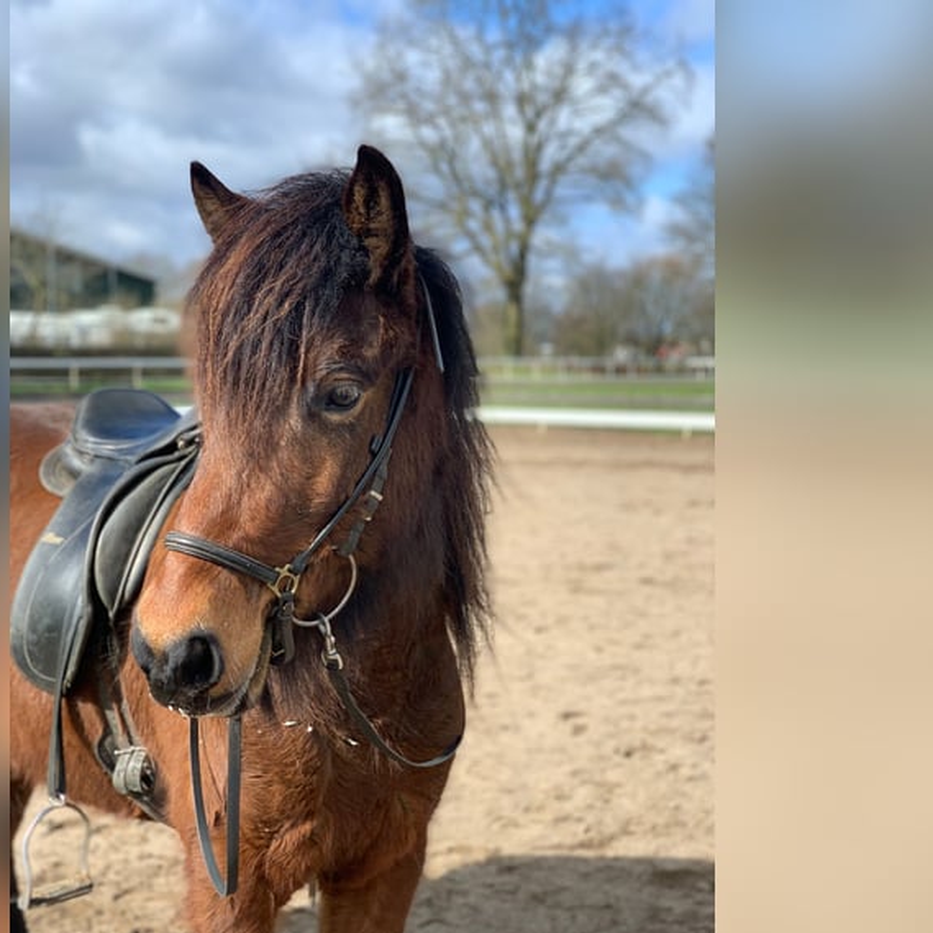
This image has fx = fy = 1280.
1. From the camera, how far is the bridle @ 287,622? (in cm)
131 centimetres
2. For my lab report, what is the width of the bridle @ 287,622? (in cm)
36 centimetres
